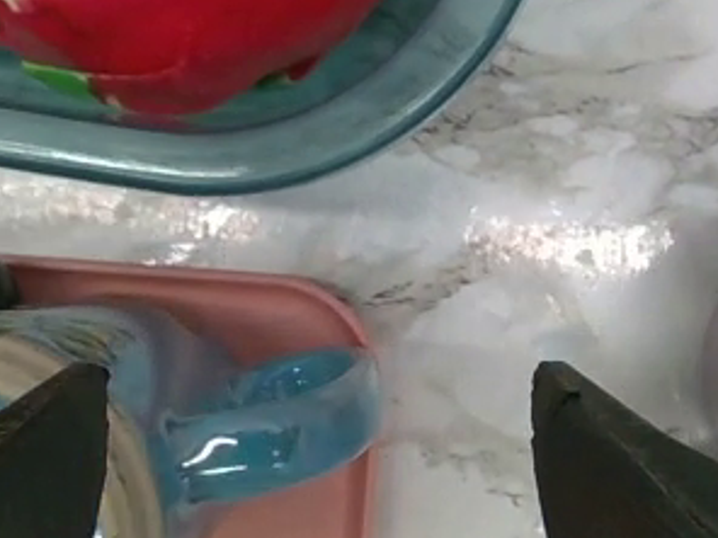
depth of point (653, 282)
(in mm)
Close to 291 millimeters.
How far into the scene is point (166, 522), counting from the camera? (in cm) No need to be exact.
I'd estimate 19 centimeters.
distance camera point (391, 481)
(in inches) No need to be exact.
Roughly 12 inches.
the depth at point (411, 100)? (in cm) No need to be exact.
Around 21 centimeters.
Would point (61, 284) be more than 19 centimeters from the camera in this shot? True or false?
True
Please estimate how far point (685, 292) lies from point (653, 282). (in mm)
Around 10 millimeters, point to point.
